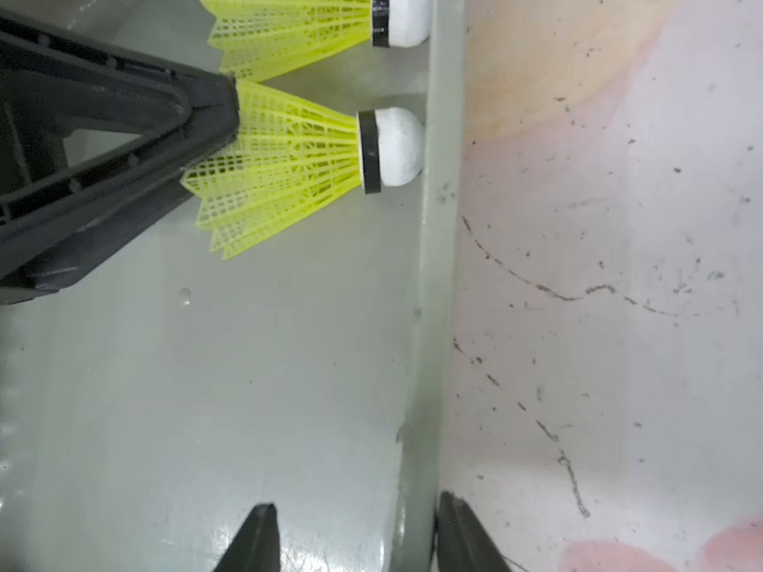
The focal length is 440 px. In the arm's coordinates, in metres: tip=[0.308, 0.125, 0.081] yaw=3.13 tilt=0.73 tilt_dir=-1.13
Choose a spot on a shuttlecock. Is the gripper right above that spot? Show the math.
Shuttlecock: pixel (304, 153)
Spot straight below the gripper: (422, 463)
Error right in the picture: about -0.028 m
Error up in the picture: about 0.096 m
Picture right, in the arm's axes = (cos(yaw), sin(yaw)) = (cos(3.13), sin(3.13)) = (-1.000, 0.012)
Picture up, in the arm's axes = (-sin(yaw), cos(yaw)) = (-0.012, -1.000)
Move = error right * picture right + error up * picture up = -0.028 * (-1.000, 0.012) + 0.096 * (-0.012, -1.000) = (0.027, -0.096) m
New position = tip + move = (0.308, 0.125) + (0.027, -0.096) = (0.335, 0.029) m
Length of the move = sqrt(0.027^2 + (-0.096)^2) = 0.100 m
Lined up (within 0.02 m)? 0.100 >= 0.02, so no
